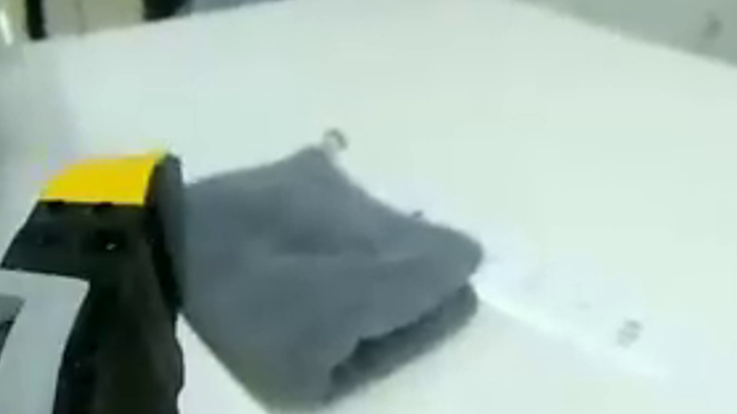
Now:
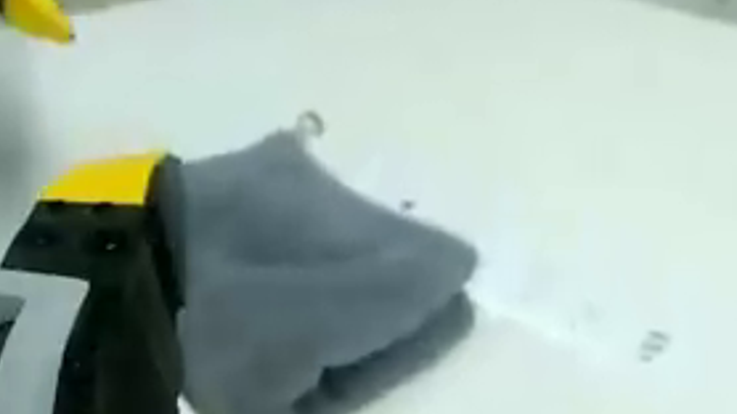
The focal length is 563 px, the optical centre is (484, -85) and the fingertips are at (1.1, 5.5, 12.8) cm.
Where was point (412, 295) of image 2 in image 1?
[428, 283]
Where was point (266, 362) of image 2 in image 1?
[307, 336]
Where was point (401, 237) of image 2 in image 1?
[416, 237]
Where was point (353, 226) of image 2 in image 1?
[376, 227]
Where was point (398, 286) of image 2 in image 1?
[417, 275]
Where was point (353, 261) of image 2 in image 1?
[380, 254]
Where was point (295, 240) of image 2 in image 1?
[328, 237]
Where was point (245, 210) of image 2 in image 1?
[286, 210]
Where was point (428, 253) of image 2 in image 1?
[439, 250]
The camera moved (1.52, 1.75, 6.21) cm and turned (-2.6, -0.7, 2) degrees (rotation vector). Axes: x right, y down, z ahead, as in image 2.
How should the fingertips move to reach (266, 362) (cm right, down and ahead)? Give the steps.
Same point in image 1: (307, 336)
Lens distortion: too large to triangulate
Estimated depth ≈ 19.3 cm
Right of the camera ≈ -10.6 cm
Down from the camera ≈ 21.6 cm
Offset = (right, down, depth) - fingertips = (-10.6, 21.6, 19.3) - (1.1, 5.5, 12.8) = (-11.7, 16.1, 6.5) cm
Between the fingers? no
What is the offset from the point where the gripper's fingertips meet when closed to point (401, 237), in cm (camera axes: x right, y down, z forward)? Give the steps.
Same point in image 1: (416, 237)
Lens distortion: too large to triangulate
Estimated depth ≈ 28.2 cm
Right of the camera ≈ -4.7 cm
Down from the camera ≈ 18.4 cm
Offset = (right, down, depth) - fingertips = (-4.7, 18.4, 28.2) - (1.1, 5.5, 12.8) = (-5.8, 12.9, 15.4) cm
Between the fingers? no
